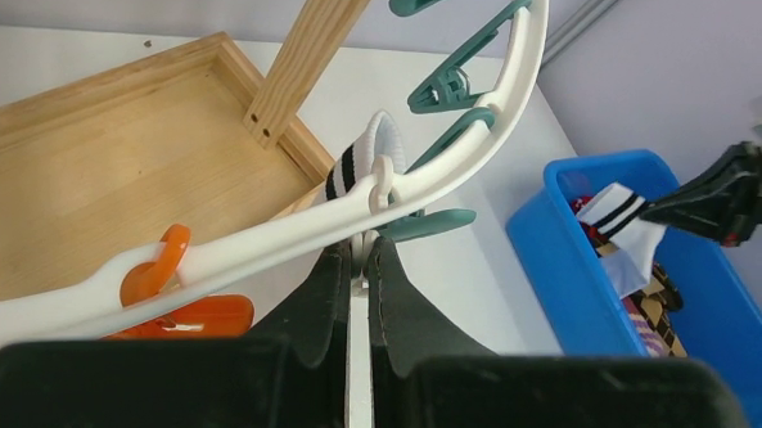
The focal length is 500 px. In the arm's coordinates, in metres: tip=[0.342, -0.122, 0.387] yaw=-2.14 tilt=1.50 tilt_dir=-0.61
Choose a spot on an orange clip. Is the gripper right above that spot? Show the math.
Orange clip: at (177, 309)
Where the gripper would land: (360, 251)
Error right in the image ≈ -0.048 m
Error up in the image ≈ -0.027 m
Image right, in the arm's axes = (cos(yaw), sin(yaw)) = (cos(-2.14), sin(-2.14)) = (-0.539, -0.842)
Image up, in the arm's axes = (-sin(yaw), cos(yaw)) = (0.842, -0.539)
Move = error right * image right + error up * image up = -0.048 * (-0.539, -0.842) + (-0.027) * (0.842, -0.539) = (0.003, 0.055) m
New position = tip + move = (0.342, -0.122) + (0.003, 0.055) = (0.345, -0.067) m
Distance to move = sqrt(0.003^2 + 0.055^2) = 0.055 m
Lined up (within 0.02 m)? 0.055 >= 0.02, so no
